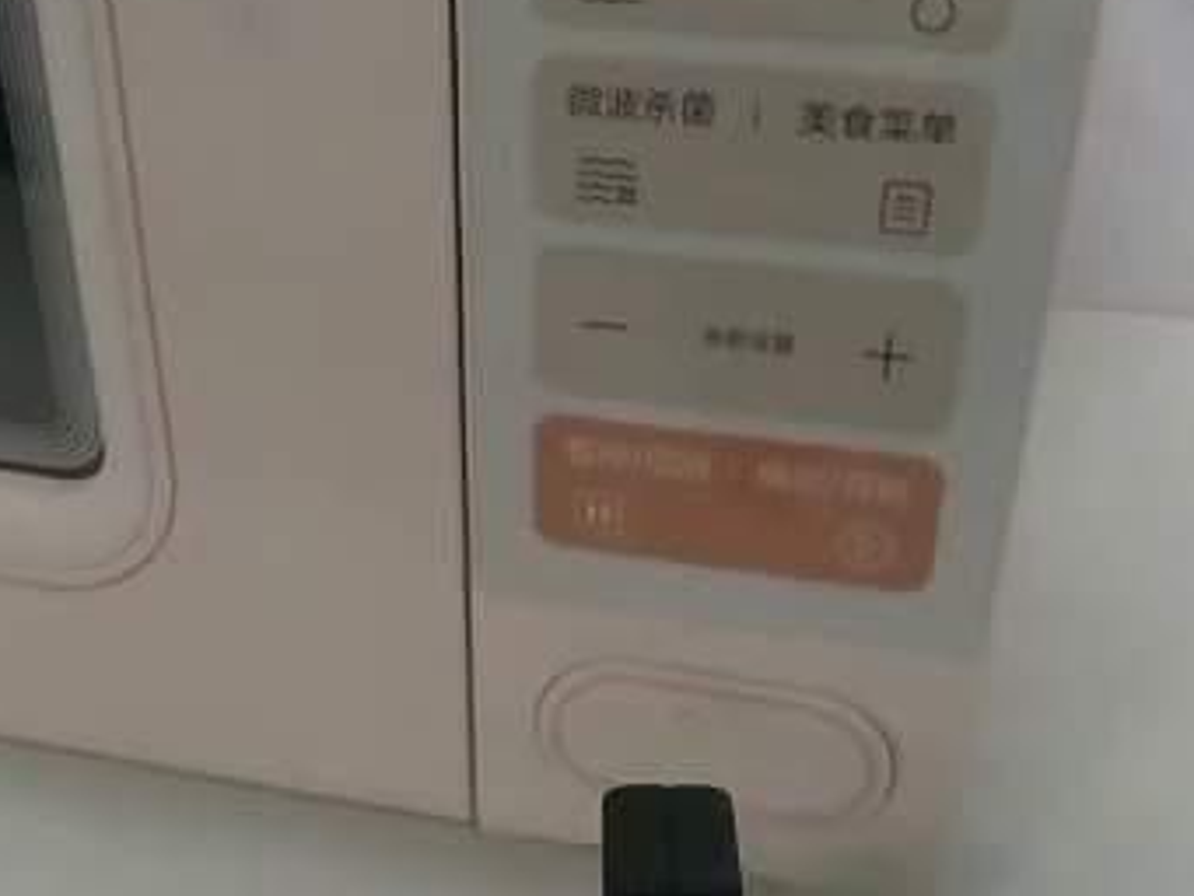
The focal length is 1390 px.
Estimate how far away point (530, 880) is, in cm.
25.2
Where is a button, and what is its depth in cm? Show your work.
Position in the image: (796, 757)
Endpoints: (540, 713), (892, 774)
Apparent size = √((892 - 540)² + (774 - 713)²) = 357 px
Real size ≈ 5.7 cm
Distance from the camera = focal length · real size / apparent size = 1390 · 5.7 / 357 = 22.2 cm
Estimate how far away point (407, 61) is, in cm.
18.1
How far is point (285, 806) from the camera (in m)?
0.265
